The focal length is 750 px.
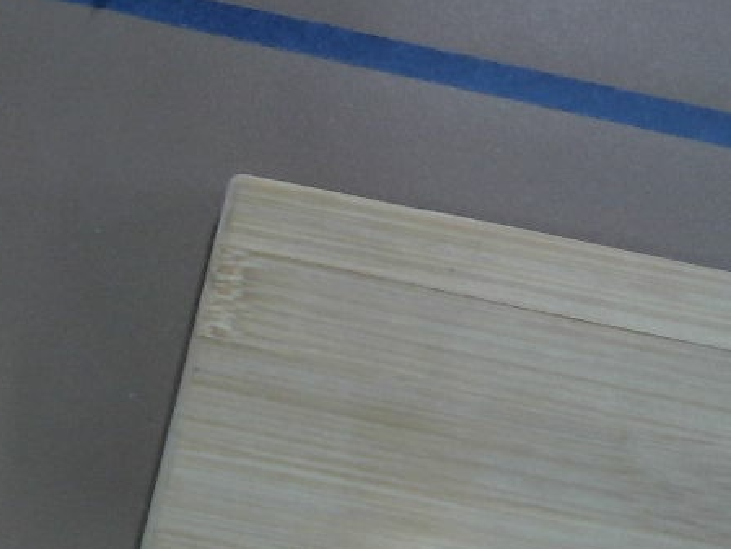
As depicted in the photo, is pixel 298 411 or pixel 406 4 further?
pixel 406 4

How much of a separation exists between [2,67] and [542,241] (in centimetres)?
15.3

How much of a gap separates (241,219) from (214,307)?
2.3cm

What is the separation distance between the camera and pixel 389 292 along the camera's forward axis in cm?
18.6

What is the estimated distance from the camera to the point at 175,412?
0.181 metres

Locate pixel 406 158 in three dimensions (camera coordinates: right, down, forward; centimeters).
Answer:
(1.1, -3.2, 20.7)

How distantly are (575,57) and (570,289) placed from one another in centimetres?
7.0

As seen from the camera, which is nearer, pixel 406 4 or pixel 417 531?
pixel 417 531

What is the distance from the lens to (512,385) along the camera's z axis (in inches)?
7.27

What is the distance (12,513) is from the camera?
0.616 ft

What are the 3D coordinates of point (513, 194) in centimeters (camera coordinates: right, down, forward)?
(4.0, -2.2, 20.7)

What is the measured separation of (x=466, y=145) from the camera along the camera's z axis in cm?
20.8

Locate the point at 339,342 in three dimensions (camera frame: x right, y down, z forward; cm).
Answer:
(-0.6, 1.7, 18.4)

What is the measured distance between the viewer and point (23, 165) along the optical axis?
0.659 feet

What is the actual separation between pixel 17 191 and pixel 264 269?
0.241 ft

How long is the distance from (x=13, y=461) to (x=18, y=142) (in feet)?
0.278

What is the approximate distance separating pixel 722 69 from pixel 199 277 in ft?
0.517

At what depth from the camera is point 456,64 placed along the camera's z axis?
21.2cm

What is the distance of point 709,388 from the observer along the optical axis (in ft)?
0.615

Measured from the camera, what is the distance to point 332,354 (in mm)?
183
